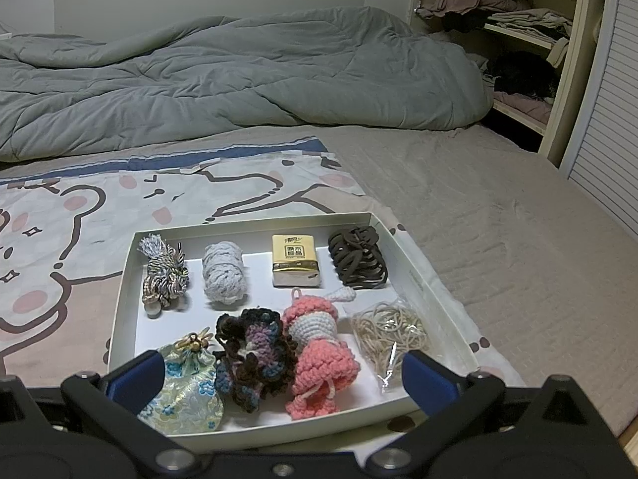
1. Looking through the back of a transparency of this image, is the striped tassel on the right or left of the yellow tissue pack?
right
2. Which side of the pink crochet doll, right or left in the image, would need padding to protect it from a sideways knock against the floral pouch?
left
3. After swapping the positions of the floral pouch and the pink crochet doll in an editor, which side of the pink crochet doll is the floral pouch on, left or right?
right
4. If they were exactly equal in size, which would fill less of the frame: the yellow tissue pack or the floral pouch?
the yellow tissue pack
5. If this picture were projected onto a translucent screen, which side would the white tray at (422, 287) be on for someone watching from behind it: right or left?
left
6. Would a gripper nudging the striped tassel straight to the image's closest side edge push it right or left?
left
